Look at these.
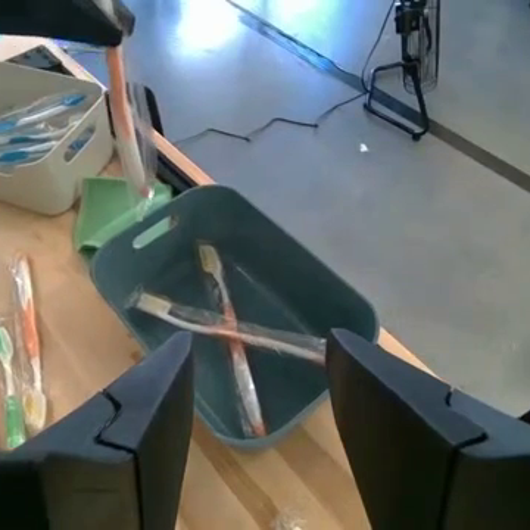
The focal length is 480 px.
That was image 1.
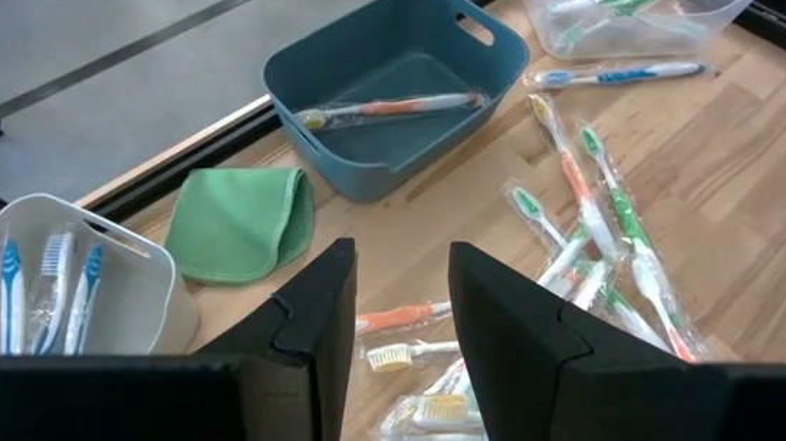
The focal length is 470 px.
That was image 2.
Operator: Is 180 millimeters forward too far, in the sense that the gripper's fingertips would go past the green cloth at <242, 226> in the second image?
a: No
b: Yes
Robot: a: No
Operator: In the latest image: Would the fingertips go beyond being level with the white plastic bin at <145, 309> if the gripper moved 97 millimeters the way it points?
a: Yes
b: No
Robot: b: No
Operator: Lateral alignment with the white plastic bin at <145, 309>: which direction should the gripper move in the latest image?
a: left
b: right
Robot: a: left
